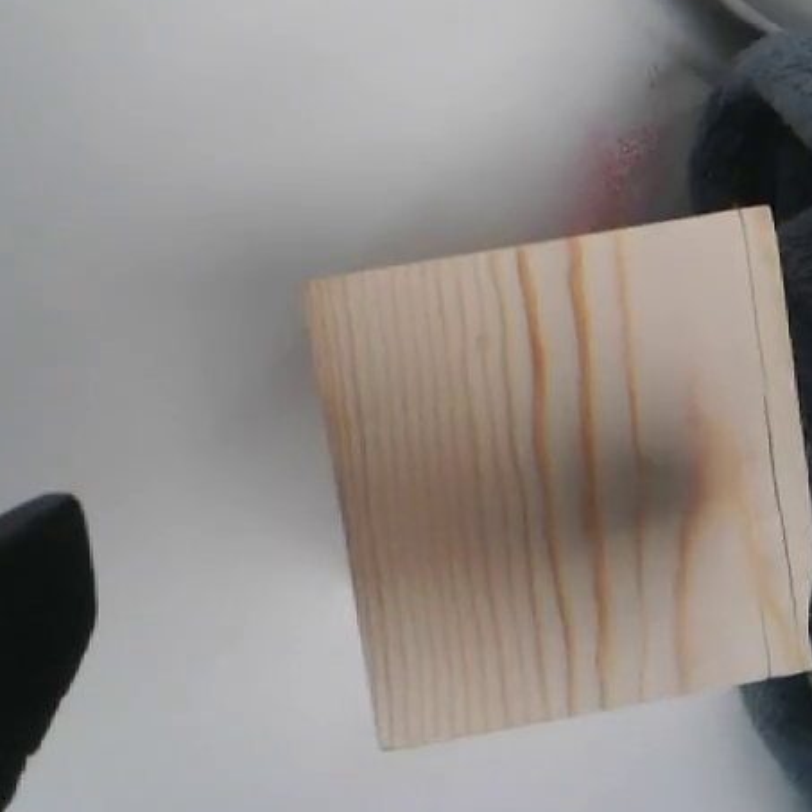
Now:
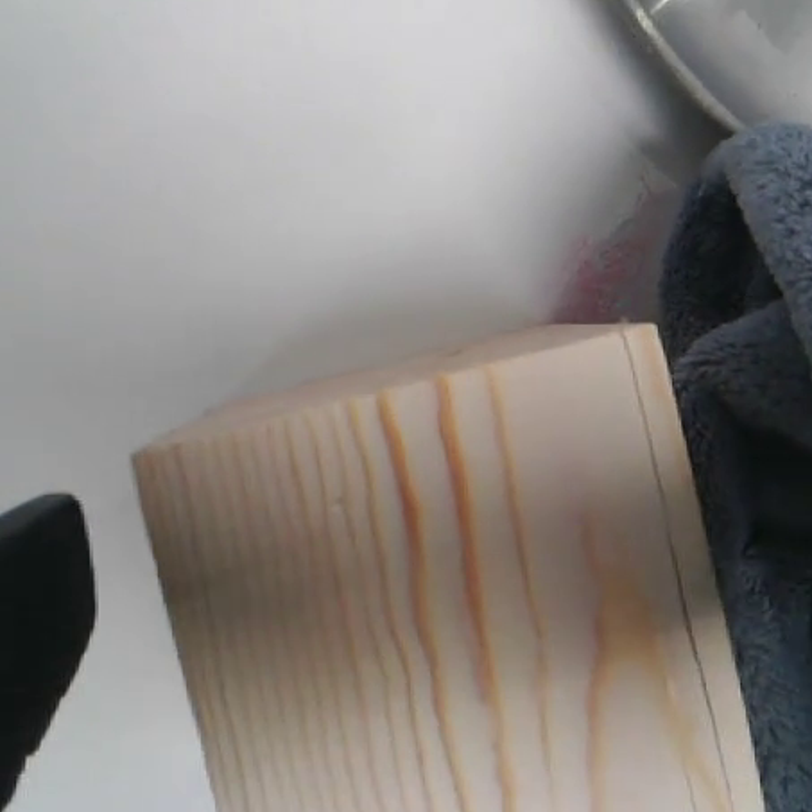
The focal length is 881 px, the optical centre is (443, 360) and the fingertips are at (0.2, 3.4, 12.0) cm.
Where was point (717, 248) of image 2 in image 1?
[741, 150]
